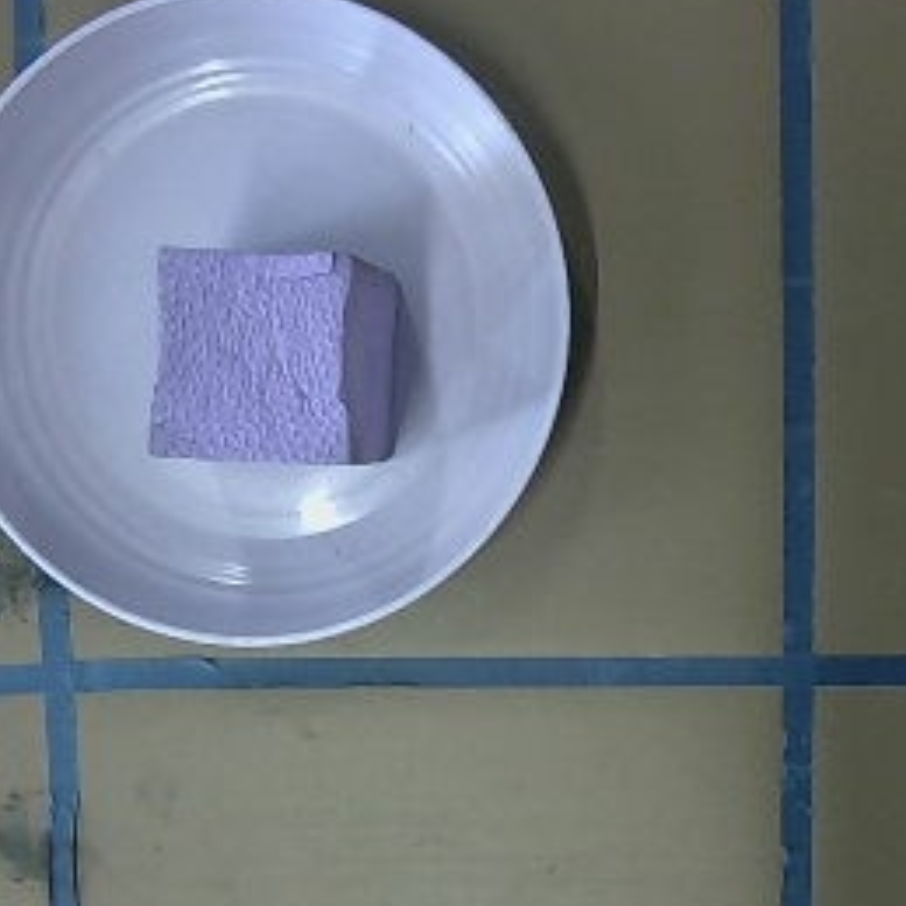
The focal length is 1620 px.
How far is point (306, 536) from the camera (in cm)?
51.9
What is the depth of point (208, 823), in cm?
53.5
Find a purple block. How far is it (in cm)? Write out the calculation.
Location: (274, 372)
Endpoints: (162, 352), (393, 361)
Span in the image = sqrt((393 - 162)^2 + (361 - 352)^2) = 231 px
Real span: about 6.7 cm
Distance = focal length * real span / span in the image = 1620 * 6.7 / 231 = 47.0 cm
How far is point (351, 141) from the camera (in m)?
0.51
